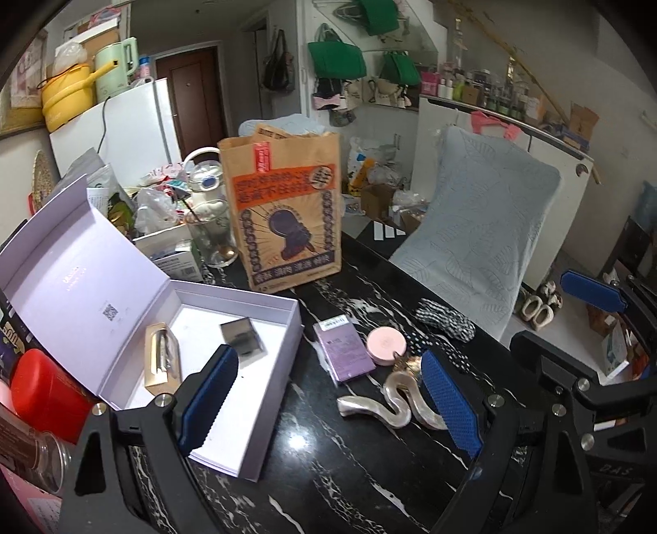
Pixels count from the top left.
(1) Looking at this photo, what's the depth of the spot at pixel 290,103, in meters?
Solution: 1.778
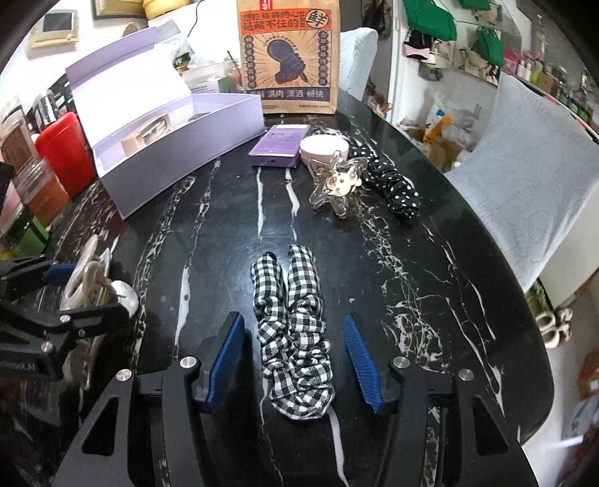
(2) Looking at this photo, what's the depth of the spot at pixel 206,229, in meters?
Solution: 0.182
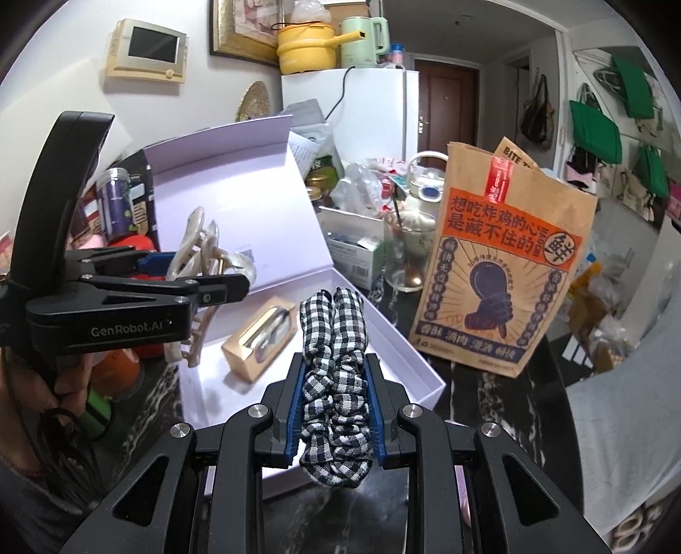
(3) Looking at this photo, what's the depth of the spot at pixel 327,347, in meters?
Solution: 0.112
